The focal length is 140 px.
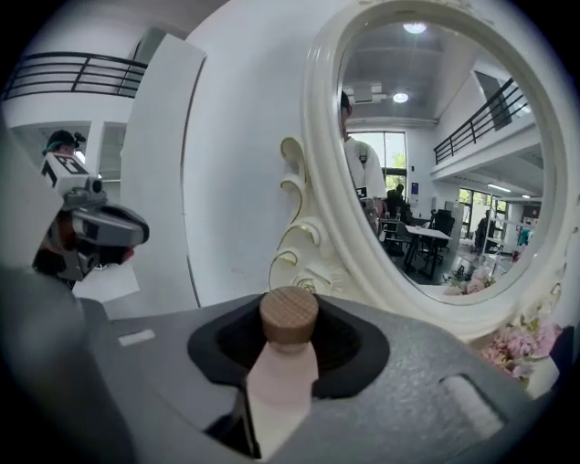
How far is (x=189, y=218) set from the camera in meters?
0.500

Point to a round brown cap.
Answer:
(290,315)

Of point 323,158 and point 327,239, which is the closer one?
point 323,158

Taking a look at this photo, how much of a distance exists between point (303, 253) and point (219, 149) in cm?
37.0

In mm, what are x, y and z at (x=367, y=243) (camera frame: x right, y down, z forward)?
(93, 14, 153)

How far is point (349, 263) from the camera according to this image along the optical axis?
0.170m

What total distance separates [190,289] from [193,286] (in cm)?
2.3

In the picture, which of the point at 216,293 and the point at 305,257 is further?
the point at 216,293

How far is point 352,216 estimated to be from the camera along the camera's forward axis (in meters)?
0.157

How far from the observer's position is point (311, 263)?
8.36 inches

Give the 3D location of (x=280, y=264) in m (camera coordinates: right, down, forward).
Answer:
(-0.016, 0.057, 0.238)

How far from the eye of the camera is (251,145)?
0.276 metres

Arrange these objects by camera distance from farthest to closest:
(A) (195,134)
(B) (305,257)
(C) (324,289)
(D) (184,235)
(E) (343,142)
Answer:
(D) (184,235) → (A) (195,134) → (B) (305,257) → (C) (324,289) → (E) (343,142)

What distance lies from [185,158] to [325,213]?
24.65 inches

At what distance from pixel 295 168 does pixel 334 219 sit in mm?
99

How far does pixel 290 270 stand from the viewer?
0.766ft

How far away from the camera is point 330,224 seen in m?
0.174

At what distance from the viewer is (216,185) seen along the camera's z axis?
36.7 centimetres
